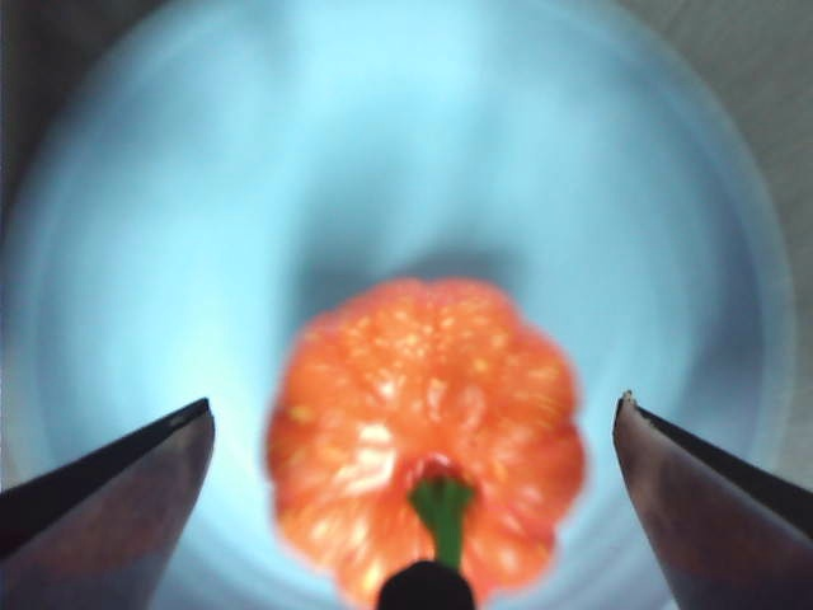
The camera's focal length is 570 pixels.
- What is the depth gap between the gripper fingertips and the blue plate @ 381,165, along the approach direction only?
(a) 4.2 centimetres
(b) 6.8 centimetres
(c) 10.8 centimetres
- b
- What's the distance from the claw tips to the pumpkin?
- 0.7 centimetres
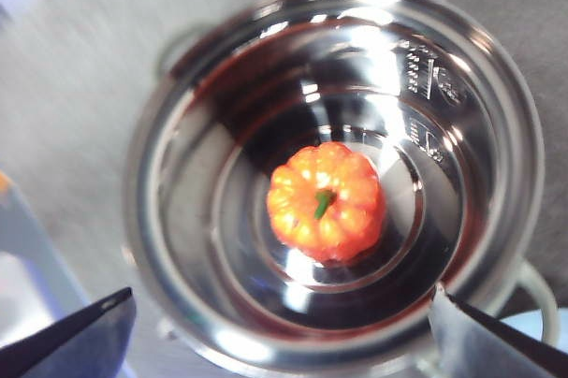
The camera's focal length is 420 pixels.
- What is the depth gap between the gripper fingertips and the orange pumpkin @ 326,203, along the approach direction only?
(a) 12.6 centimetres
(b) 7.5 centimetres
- a
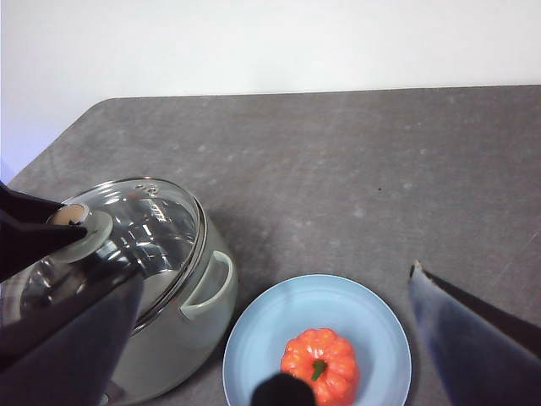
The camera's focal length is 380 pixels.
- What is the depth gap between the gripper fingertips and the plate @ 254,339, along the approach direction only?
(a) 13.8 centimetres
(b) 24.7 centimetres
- b
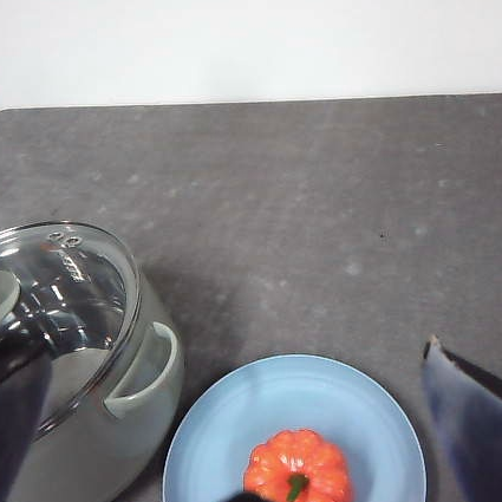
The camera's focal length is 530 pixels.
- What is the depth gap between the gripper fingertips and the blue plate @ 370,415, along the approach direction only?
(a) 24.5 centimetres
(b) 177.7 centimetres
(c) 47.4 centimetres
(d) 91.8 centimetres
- a
